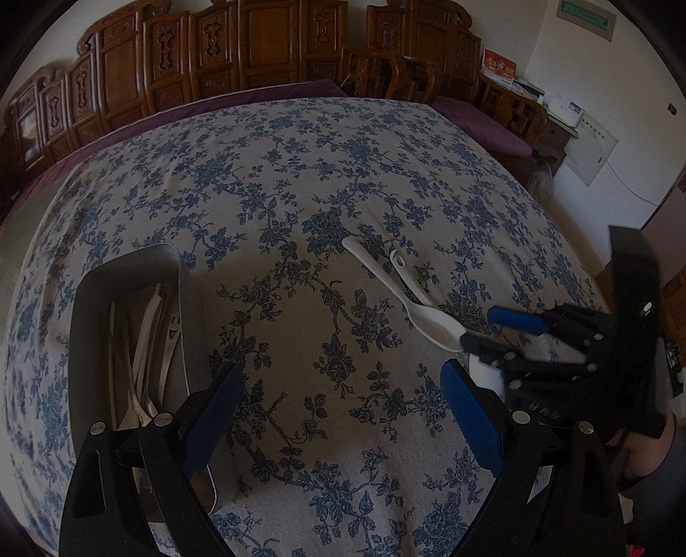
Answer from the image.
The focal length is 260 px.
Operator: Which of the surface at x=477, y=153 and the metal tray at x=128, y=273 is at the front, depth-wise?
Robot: metal tray at x=128, y=273
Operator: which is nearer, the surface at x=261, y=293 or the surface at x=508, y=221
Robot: surface at x=261, y=293
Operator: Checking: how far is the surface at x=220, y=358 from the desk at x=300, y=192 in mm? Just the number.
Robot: 214
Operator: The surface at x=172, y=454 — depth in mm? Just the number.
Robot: 54
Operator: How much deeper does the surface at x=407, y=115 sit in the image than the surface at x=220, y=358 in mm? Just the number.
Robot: 315
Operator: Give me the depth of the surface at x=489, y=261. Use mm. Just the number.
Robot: 285
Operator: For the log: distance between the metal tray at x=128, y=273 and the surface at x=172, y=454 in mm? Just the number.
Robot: 211
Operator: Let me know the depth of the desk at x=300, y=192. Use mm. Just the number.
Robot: 306
